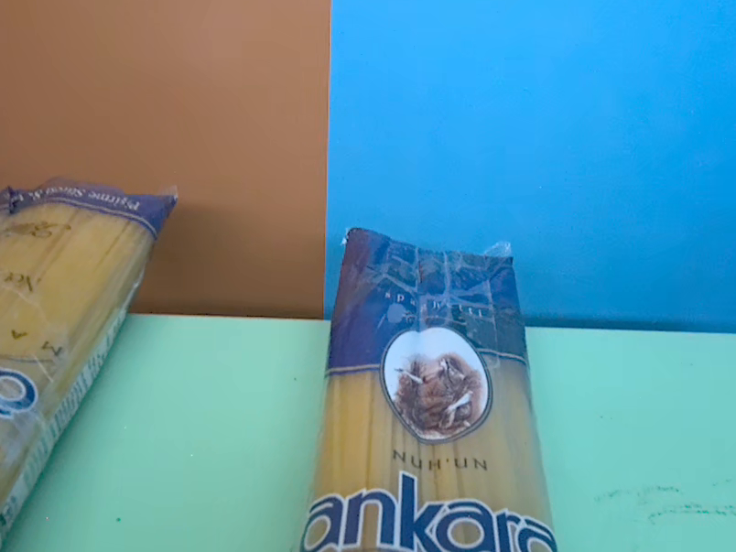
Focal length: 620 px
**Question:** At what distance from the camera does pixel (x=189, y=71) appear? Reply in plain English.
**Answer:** Looking through the camera, pixel (x=189, y=71) is about 356 millimetres away.

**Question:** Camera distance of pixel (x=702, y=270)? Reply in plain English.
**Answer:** From the viewpoint of this photo, pixel (x=702, y=270) is 416 millimetres away.

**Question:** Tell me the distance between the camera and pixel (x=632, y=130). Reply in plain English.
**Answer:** The scene depth at pixel (x=632, y=130) is 367 millimetres.

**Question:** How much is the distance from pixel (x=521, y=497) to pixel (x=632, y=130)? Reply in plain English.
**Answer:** The straight-line distance between pixel (x=521, y=497) and pixel (x=632, y=130) is 270 millimetres.

